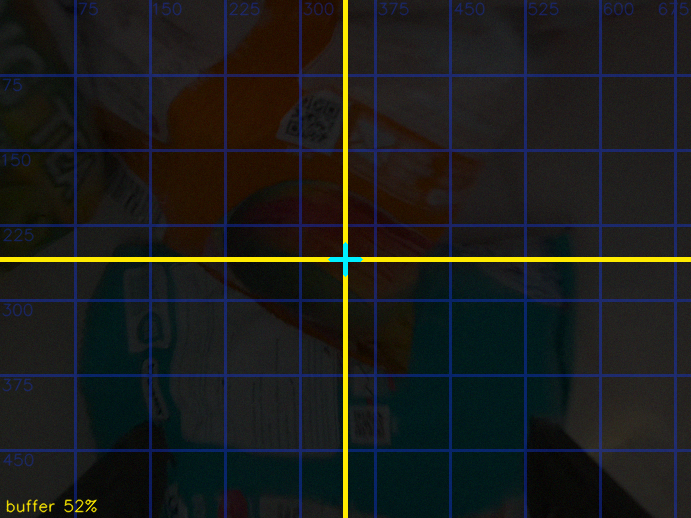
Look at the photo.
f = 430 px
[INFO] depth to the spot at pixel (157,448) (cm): 9.8
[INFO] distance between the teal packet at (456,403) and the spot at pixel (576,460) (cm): 5.2
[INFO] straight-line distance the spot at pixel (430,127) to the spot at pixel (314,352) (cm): 8.1
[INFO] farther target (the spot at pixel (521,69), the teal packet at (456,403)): teal packet at (456,403)
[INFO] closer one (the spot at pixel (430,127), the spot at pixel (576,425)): spot at pixel (430,127)
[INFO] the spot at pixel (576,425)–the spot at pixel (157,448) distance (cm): 14.9
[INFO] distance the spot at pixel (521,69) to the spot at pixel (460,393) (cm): 9.2
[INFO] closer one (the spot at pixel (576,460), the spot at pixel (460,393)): spot at pixel (576,460)
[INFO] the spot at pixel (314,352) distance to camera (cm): 13.7
